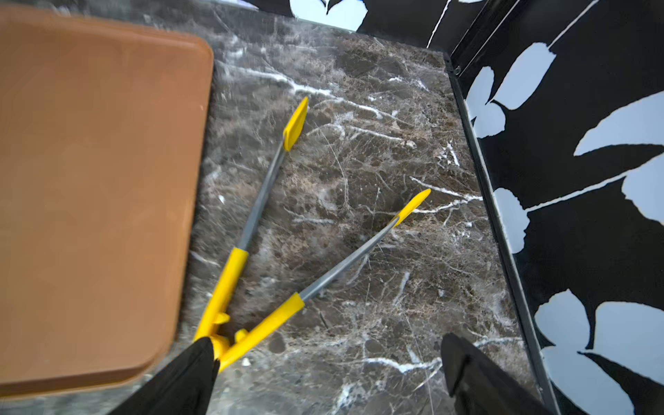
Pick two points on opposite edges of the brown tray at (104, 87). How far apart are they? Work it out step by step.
True size ≈ 39.5 cm
Edges: (106, 21), (106, 385)
Apparent size = 385 - 21 = 364 px
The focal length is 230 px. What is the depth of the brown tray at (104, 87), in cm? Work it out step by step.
Distance from the camera = focal length · true size / apparent size = 230 · 39.5 / 364 = 25.0 cm
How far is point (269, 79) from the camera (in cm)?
33.8
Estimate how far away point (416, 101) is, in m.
0.388
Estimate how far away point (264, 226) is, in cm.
26.1
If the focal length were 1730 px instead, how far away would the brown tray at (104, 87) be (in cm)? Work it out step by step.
Distance from the camera = focal length · true size / apparent size = 1730 · 39.5 / 364 = 187.7 cm
